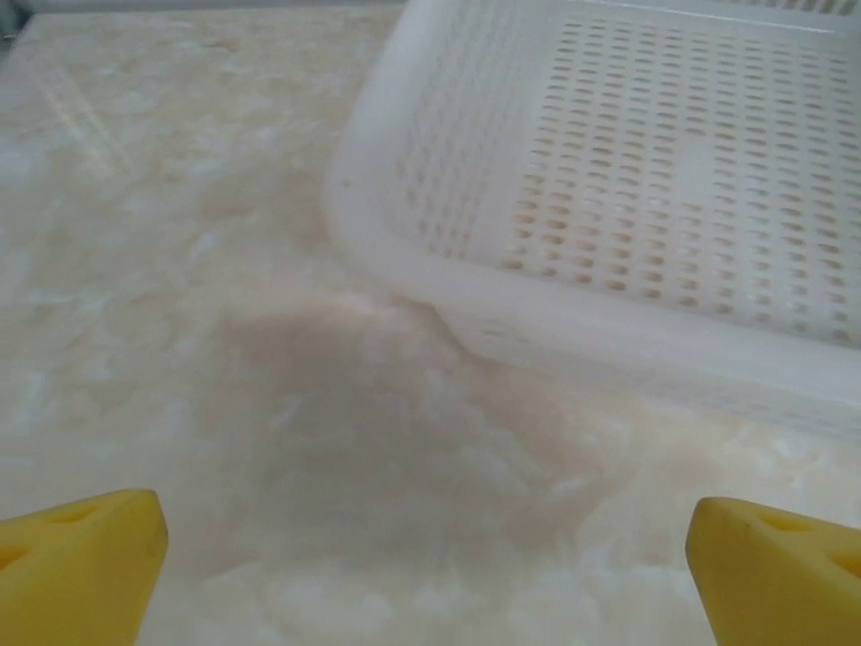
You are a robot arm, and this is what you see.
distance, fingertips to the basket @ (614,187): 23.0 cm
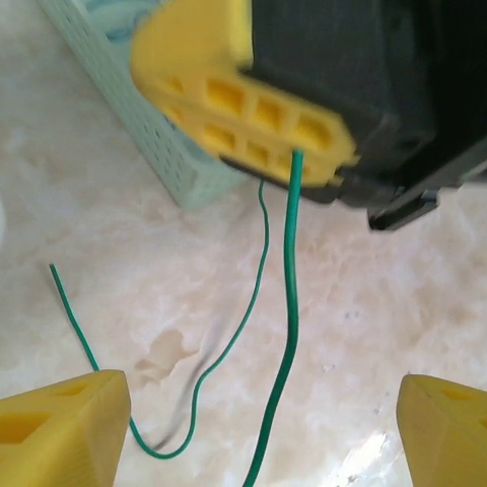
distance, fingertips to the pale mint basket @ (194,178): 20.2 cm
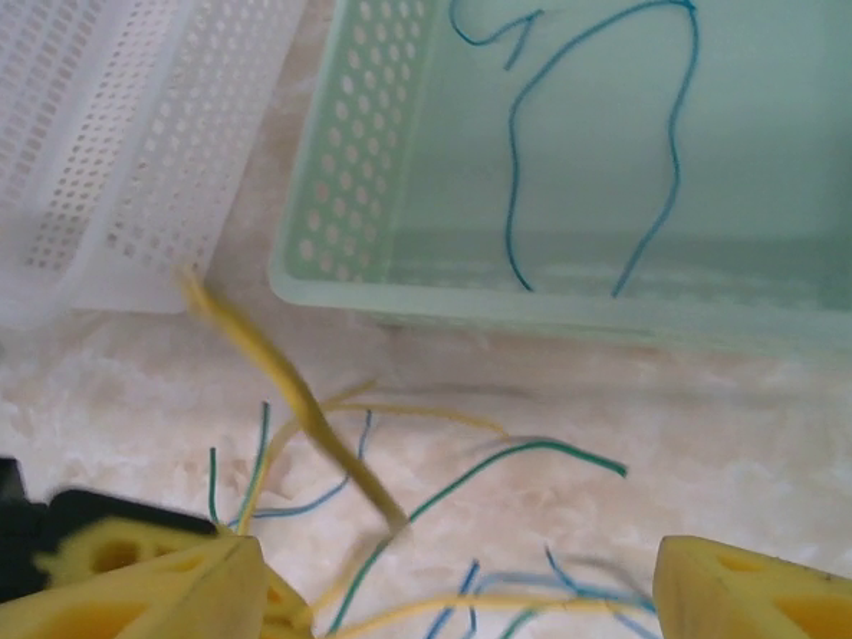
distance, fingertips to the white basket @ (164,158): 28.2 cm
